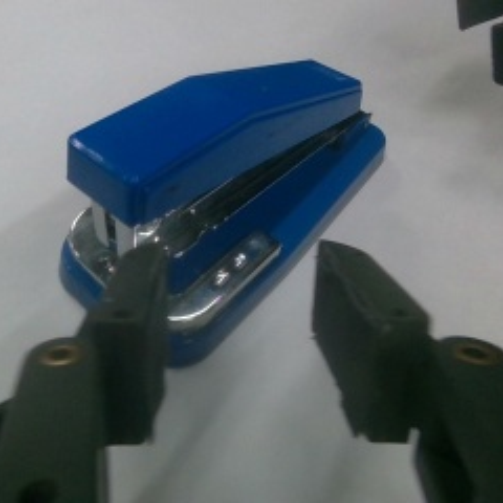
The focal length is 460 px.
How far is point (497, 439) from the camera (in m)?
0.052
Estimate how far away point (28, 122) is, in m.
0.192
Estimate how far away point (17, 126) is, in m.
0.189
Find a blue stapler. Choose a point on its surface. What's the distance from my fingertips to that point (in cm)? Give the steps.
Where the fingertips would meet: at (236, 281), depth ~ 11.4 cm
Blue stapler: at (221, 170), depth ~ 11.2 cm
Ahead = object depth - fingertip depth = 11.2 - 11.4 = -0.2 cm
Right of the fingertips ~ -0.4 cm
Down from the fingertips ~ -2.7 cm
Distance = sqrt(ahead**2 + right**2 + down**2) = sqrt((-0.2)**2 + (-0.4)**2 + (-2.7)**2) = 2.7 cm
